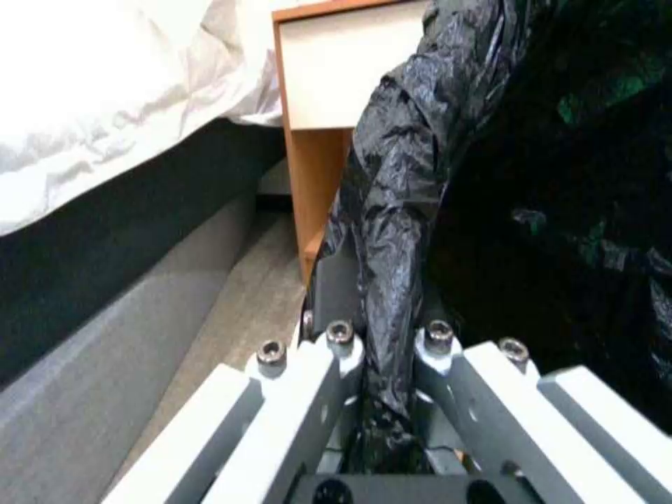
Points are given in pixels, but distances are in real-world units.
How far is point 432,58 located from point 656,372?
0.20 m

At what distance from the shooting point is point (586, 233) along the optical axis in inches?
8.04

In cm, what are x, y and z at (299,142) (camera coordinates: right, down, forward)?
(-7.6, -17.6, 74.1)

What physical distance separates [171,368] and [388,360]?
62.1 centimetres

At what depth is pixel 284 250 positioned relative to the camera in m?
0.96

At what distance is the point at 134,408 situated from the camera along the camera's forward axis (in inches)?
20.27

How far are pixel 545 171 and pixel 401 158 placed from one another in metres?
0.12

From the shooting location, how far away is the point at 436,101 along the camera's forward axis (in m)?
0.12

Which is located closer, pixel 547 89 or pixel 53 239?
pixel 547 89

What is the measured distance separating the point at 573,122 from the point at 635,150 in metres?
0.04

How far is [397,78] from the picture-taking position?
0.404 ft

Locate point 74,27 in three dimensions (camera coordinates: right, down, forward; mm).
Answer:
(-265, -170, 344)

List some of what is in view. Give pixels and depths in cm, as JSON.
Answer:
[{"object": "black bag", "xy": [392, 232], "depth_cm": 10.5}]

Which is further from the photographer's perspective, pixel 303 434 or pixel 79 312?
pixel 79 312

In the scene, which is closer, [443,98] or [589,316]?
[443,98]

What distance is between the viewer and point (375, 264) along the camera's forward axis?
0.10 m

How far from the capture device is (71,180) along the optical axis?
1.209 feet

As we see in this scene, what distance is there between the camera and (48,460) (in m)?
0.38
